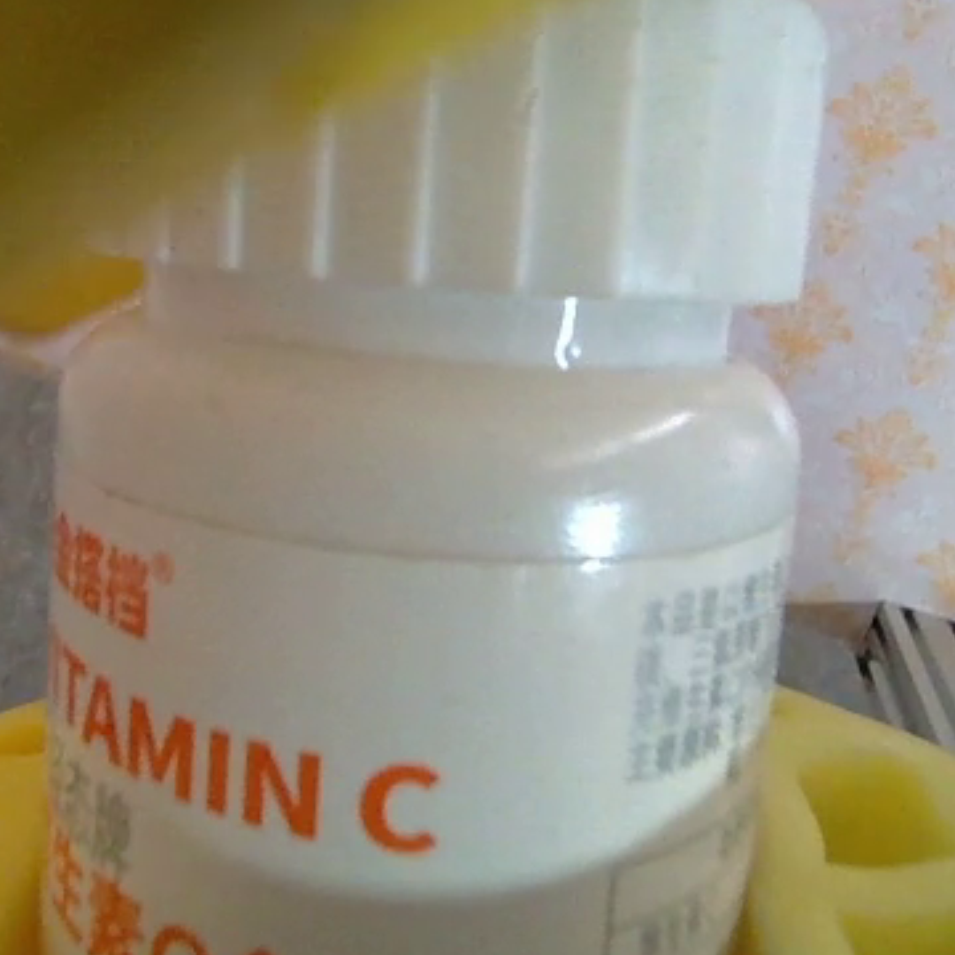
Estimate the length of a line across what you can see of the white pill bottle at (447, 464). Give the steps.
Physical size ~ 4.2 cm
Edge pixels: (59, 442), (795, 485)
Size in the image = sqrt((795 - 59)**2 + (485 - 442)**2) = 737 px
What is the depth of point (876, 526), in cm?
64.0
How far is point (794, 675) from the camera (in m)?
0.55
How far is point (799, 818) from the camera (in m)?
0.07
